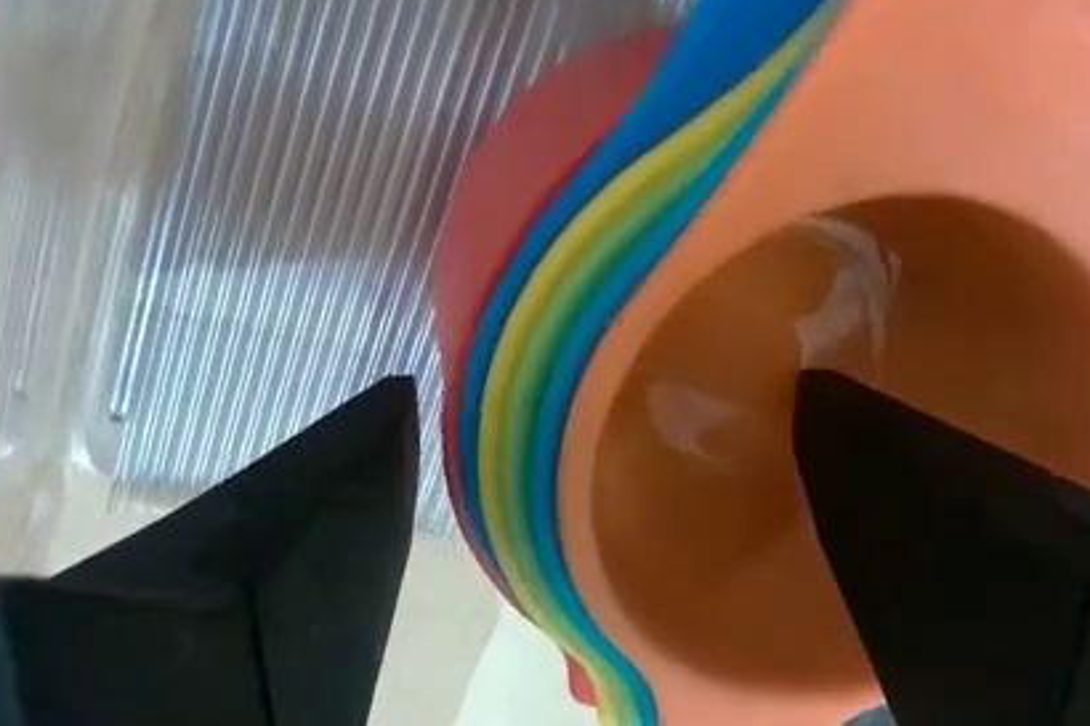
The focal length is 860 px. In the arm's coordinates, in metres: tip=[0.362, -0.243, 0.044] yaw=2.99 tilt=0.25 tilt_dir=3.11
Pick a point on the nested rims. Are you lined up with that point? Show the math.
Nested rims: at (530, 400)
Going straight down, the gripper lands at: (513, 278)
Error right in the image: about -0.015 m
Error up in the image: about 0.014 m, ignoring height (the point only appears below the landing spot because of the viewpoint)
Image right, in the arm's axes = (cos(yaw), sin(yaw)) = (cos(2.99), sin(2.99)) = (-0.989, 0.151)
Image up, in the arm's axes = (-sin(yaw), cos(yaw)) = (-0.151, -0.989)
Move = error right * image right + error up * image up = -0.015 * (-0.989, 0.151) + 0.014 * (-0.151, -0.989) = (0.013, -0.016) m
Goal = tip + move = (0.362, -0.243) + (0.013, -0.016) = (0.375, -0.259) m
Distance to move = sqrt(0.013^2 + (-0.016)^2) = 0.021 m
Lined up (within 0.02 m)? 0.021 >= 0.02, so no
